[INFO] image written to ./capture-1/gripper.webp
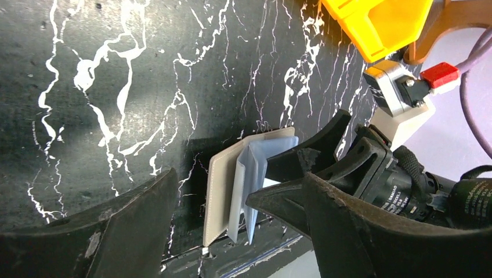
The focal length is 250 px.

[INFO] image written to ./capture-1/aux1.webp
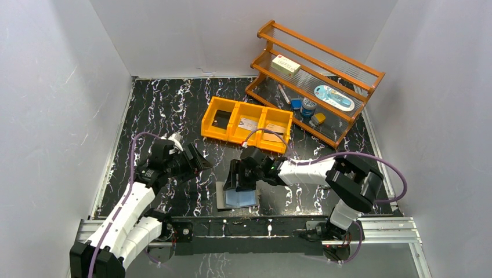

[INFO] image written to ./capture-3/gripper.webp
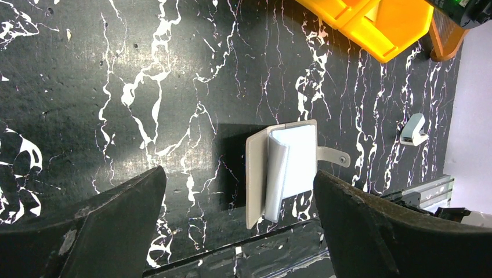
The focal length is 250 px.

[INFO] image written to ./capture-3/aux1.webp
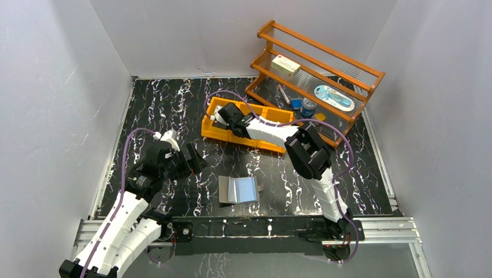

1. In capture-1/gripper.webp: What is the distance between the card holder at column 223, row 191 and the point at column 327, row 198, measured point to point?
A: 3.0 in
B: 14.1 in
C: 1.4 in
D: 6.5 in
D
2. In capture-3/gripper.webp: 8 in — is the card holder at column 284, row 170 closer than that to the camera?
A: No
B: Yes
A
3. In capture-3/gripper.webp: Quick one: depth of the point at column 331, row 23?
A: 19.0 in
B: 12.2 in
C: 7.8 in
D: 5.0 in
B
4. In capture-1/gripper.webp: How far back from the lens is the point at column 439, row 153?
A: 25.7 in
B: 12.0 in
A
